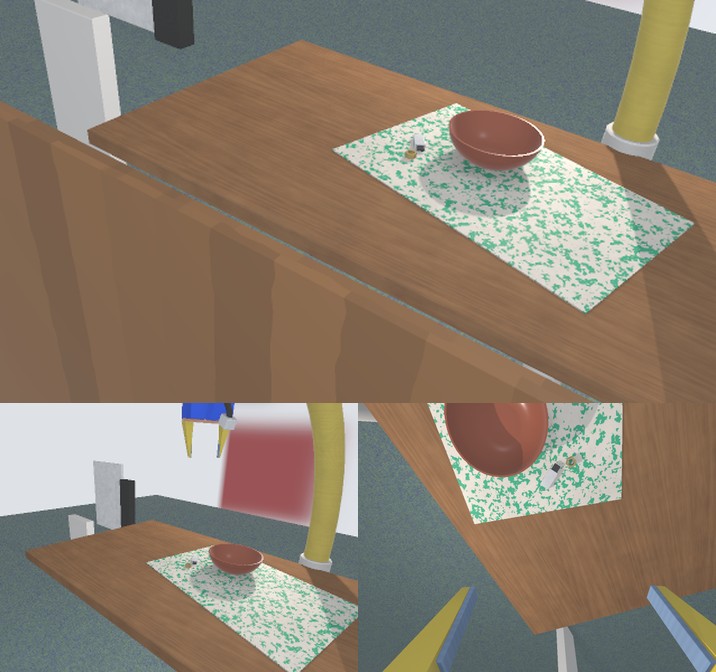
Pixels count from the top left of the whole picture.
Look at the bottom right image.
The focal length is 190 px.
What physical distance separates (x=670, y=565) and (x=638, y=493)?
205 millimetres

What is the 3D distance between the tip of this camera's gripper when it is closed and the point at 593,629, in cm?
215.1

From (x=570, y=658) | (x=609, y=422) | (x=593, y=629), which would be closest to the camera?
(x=609, y=422)

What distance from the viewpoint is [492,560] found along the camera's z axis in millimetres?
461

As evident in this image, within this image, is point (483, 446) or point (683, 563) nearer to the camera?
point (483, 446)

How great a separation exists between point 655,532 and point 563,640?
1.576 meters

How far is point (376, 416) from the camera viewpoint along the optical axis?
32.5 centimetres

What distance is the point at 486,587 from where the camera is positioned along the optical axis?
68.36 inches

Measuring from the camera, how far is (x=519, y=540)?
430 millimetres

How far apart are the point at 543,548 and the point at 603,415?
27.4 cm

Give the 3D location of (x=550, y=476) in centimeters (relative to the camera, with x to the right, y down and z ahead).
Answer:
(2.4, -11.2, 35.0)

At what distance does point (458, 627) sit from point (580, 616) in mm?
531

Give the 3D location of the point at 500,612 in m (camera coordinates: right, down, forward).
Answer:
(-0.370, 0.742, 1.889)

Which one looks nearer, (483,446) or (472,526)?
(483,446)

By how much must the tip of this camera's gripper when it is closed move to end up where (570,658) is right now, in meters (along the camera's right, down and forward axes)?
(0.285, 1.032, 1.576)

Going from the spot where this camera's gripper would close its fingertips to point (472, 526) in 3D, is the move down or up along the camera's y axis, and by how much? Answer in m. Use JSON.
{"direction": "up", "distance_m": 0.050}

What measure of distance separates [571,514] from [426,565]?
1640mm

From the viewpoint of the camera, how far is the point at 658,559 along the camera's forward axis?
43.8 cm

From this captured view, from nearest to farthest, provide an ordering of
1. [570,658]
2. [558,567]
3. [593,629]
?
[558,567]
[570,658]
[593,629]

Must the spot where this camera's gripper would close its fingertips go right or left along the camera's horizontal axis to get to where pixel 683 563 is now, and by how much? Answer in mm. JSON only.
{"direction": "right", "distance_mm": 327}

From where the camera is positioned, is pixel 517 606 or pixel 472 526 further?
pixel 517 606

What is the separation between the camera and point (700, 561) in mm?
435

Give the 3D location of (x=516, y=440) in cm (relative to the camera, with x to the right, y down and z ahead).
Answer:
(-3.5, -16.6, 32.7)

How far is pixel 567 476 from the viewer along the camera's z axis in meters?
0.356

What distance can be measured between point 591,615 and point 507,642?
6.231 feet

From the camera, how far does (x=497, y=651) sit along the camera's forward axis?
2217mm

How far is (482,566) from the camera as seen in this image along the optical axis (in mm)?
1619
